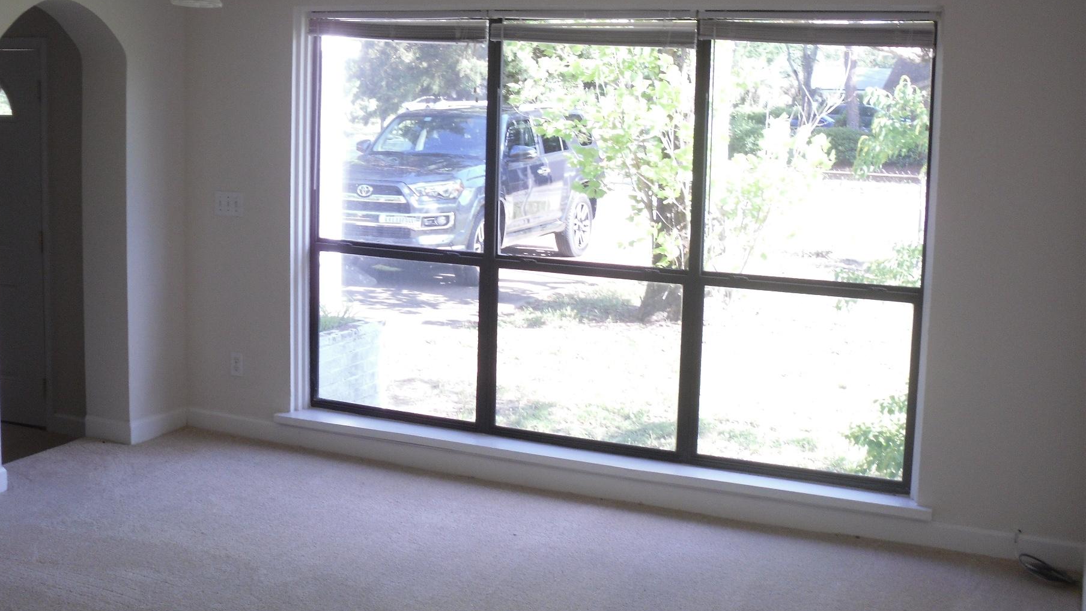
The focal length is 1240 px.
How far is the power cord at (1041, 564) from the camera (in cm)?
429.3
